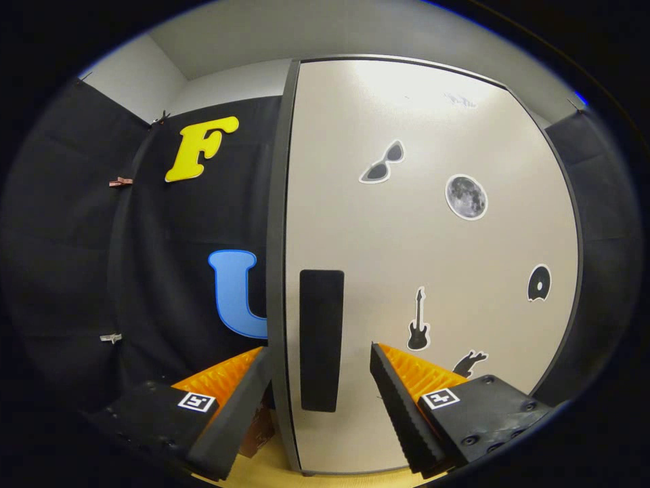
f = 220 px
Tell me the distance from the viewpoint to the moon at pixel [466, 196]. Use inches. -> 6.5 in
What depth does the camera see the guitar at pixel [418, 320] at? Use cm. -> 15.7 cm
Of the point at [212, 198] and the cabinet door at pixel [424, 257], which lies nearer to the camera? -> The cabinet door at pixel [424, 257]
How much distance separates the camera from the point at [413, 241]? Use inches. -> 6.5 in
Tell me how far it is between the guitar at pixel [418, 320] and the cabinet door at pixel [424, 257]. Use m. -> 0.057 m
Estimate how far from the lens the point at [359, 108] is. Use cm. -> 18.7 cm
